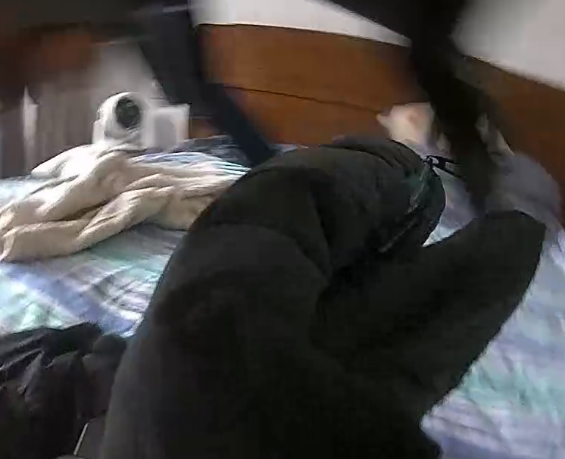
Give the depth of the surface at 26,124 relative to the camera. ~188.4 centimetres
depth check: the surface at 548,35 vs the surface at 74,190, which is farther the surface at 548,35
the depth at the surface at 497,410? ~48.5 centimetres
